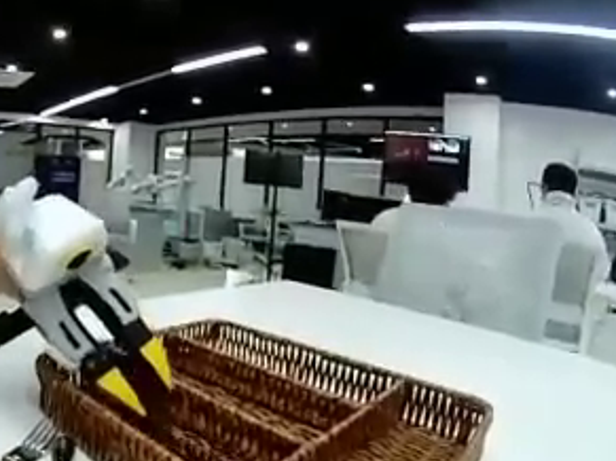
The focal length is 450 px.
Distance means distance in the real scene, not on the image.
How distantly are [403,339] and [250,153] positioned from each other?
369.2 cm

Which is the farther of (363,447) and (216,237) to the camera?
(216,237)

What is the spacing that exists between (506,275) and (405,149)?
226.4 cm

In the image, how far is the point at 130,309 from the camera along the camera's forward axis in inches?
13.59

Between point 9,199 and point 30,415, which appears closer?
point 9,199

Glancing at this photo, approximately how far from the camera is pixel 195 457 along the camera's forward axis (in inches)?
11.97

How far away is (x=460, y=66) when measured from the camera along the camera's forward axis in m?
4.65

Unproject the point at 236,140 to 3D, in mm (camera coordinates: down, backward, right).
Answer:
(-1192, -5789, -899)

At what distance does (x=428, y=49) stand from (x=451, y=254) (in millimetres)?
3935

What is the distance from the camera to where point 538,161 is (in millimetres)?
4545

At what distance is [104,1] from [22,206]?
13.175 feet

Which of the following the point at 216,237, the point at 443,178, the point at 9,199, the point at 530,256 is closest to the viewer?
the point at 9,199

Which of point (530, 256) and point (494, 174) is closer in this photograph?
point (530, 256)

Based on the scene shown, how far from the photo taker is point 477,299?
0.99 meters

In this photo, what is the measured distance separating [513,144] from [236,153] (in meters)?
3.46

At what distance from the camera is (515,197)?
465.2cm

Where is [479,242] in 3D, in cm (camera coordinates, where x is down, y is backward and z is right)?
(1.4, -103.4, 41.7)

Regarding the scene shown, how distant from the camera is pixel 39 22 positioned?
11.335 ft

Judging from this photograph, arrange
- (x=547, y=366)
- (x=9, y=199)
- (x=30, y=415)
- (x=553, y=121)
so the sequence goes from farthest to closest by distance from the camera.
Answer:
1. (x=553, y=121)
2. (x=547, y=366)
3. (x=30, y=415)
4. (x=9, y=199)

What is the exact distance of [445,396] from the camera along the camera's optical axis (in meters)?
0.39

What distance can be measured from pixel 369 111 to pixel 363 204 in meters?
1.87

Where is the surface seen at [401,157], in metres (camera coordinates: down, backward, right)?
(-0.523, -3.127, 0.671)

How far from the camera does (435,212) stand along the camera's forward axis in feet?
3.71
